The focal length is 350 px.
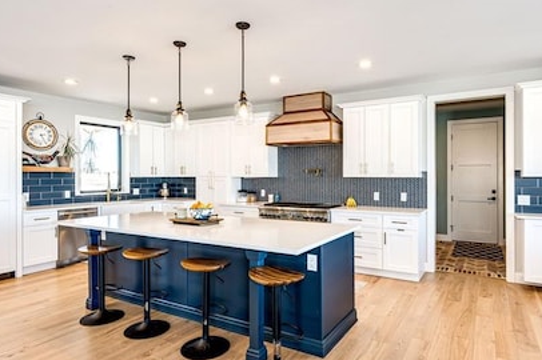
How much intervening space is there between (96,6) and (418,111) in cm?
369

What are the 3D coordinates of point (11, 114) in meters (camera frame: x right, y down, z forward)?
(-3.26, -0.84, 4.59)

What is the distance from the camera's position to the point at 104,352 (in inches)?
106

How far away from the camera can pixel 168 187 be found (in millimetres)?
7245

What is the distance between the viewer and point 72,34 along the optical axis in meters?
3.12

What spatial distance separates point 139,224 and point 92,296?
958 mm

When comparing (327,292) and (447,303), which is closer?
(327,292)

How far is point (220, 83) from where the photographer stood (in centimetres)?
475

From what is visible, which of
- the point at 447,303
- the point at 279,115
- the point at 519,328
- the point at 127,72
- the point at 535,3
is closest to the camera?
the point at 535,3

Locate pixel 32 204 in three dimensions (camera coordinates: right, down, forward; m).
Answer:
(-3.38, 0.35, 5.19)

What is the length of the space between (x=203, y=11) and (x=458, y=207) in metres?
5.84

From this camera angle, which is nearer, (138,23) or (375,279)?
(138,23)

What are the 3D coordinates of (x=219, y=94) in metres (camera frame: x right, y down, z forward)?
(-0.77, -1.32, 5.37)

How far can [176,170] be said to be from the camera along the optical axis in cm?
675

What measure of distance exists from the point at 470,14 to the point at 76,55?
369 cm

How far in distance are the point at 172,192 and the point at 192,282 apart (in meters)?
4.28

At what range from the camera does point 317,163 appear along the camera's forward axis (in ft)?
18.0

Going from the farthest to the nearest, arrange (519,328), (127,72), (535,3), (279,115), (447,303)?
(279,115) > (127,72) > (447,303) > (519,328) > (535,3)

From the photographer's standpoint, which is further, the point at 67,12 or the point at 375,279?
the point at 375,279

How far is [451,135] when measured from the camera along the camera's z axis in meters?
6.40

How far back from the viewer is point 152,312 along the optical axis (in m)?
3.48

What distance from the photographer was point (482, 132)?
6.10m

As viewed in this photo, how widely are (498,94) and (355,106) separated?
176 cm
